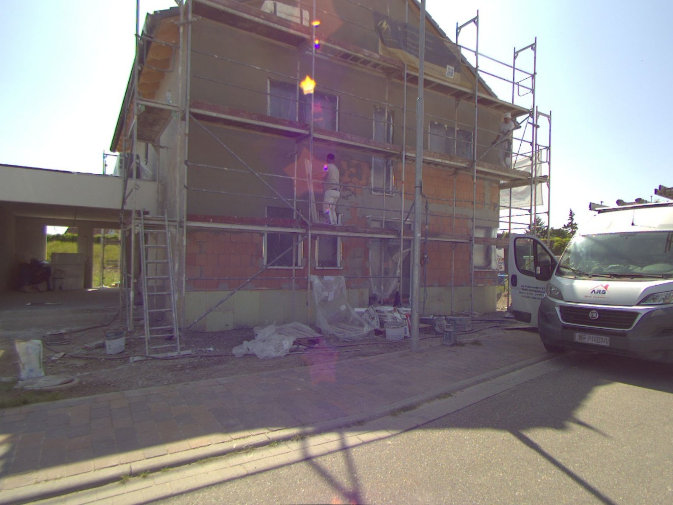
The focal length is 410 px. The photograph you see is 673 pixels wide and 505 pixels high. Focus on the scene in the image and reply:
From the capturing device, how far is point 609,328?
5777 mm

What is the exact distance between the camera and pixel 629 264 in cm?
622

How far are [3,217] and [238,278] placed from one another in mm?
9420

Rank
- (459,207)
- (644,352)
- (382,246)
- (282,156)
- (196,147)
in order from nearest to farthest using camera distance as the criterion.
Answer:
1. (644,352)
2. (196,147)
3. (282,156)
4. (382,246)
5. (459,207)

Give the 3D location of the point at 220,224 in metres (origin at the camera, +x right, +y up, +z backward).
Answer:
(-2.37, 0.54, -8.44)

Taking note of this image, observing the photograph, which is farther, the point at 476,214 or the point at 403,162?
the point at 476,214

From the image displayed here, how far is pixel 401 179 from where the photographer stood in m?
10.1

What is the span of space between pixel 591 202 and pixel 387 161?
5.12 m

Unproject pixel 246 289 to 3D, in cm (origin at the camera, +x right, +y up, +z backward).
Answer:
(-201, -79, -916)

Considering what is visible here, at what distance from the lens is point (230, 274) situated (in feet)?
29.5

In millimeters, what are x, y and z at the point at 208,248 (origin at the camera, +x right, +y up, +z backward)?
(-2709, 81, -8732)

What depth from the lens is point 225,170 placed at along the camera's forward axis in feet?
29.2

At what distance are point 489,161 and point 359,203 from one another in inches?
167

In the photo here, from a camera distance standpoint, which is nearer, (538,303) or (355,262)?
(538,303)

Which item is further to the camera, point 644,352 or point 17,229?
point 17,229

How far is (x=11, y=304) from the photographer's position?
900 cm

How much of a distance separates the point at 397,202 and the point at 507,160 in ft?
12.4

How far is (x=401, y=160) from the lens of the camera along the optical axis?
10282 millimetres

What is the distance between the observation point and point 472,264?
1310cm

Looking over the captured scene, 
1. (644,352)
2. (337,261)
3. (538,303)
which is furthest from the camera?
(337,261)

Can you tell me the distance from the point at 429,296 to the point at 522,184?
5266mm

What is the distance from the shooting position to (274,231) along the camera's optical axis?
9.77 meters

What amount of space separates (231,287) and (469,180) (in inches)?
336
